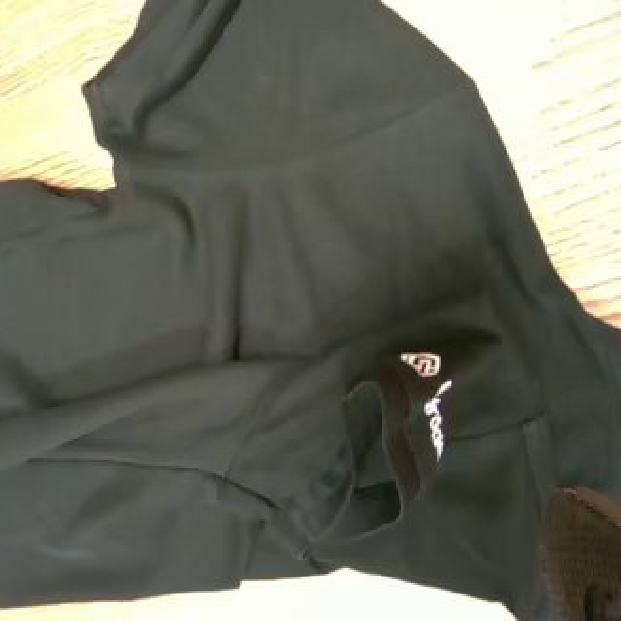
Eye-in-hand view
<question>How far must the jaws travel forward to reach the level of the fabric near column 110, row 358 (centimeters)?</question>
<answer>25.3 centimeters</answer>
<question>For alignment with the fabric, what lateral step should the arm take (centimeters)?</question>
<answer>8.9 centimeters left</answer>
